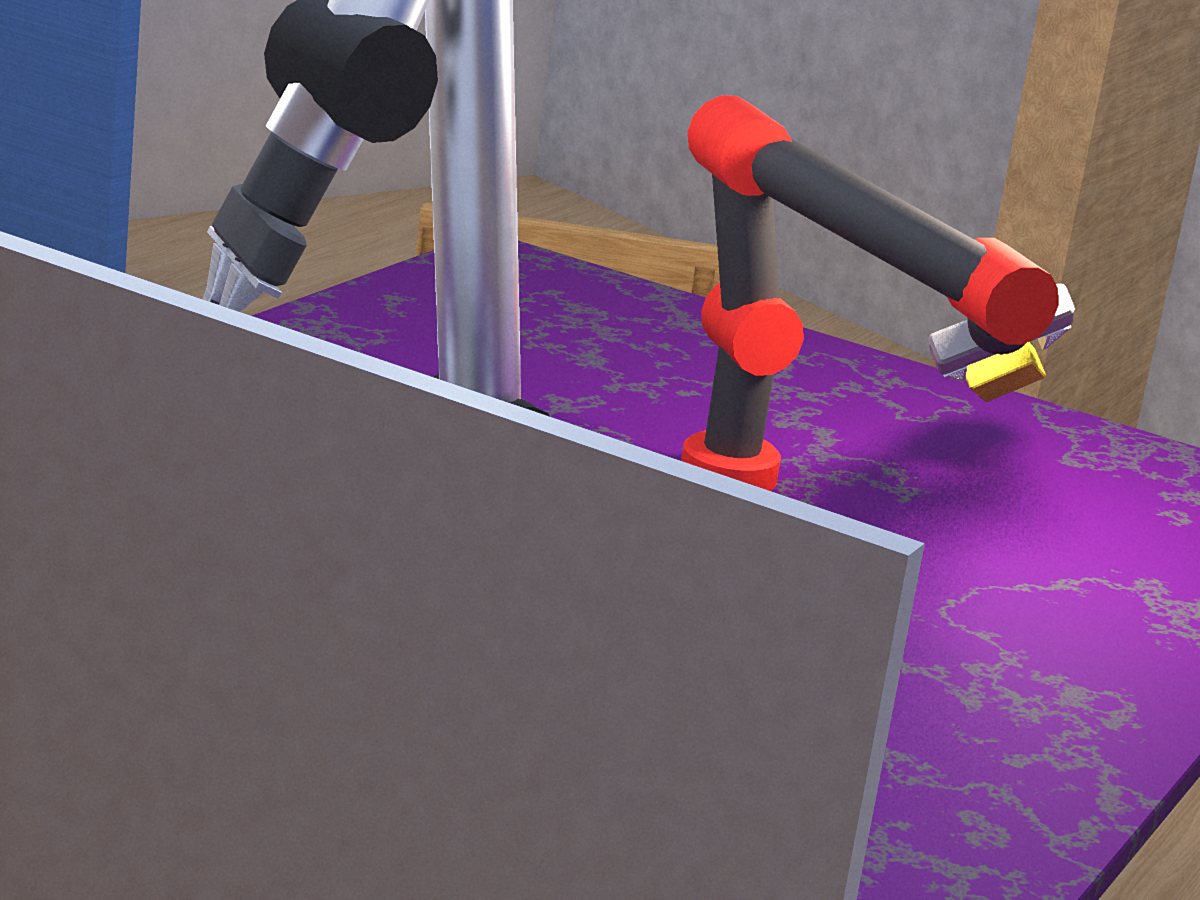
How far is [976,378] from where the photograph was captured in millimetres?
2542

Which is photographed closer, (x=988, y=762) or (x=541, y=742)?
(x=541, y=742)

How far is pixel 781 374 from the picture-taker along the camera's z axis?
2808 millimetres

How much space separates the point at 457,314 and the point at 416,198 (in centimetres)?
435.7

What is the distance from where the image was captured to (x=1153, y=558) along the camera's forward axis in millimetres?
2455

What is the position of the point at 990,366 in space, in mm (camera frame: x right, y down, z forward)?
(394, -84, 2539)

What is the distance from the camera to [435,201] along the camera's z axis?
2065mm

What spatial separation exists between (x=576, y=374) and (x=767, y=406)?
32.4 centimetres

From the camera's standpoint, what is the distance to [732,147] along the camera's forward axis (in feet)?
7.59

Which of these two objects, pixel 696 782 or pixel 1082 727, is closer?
pixel 696 782

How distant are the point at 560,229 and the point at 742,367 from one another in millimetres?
1093

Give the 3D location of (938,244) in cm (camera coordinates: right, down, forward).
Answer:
(30.4, -18.4, 226.1)

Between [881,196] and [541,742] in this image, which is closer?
[541,742]

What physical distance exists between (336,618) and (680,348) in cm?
145.1

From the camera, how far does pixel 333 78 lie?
6.082 ft

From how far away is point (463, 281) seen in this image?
2.08 meters

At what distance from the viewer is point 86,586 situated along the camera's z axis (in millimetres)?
1525
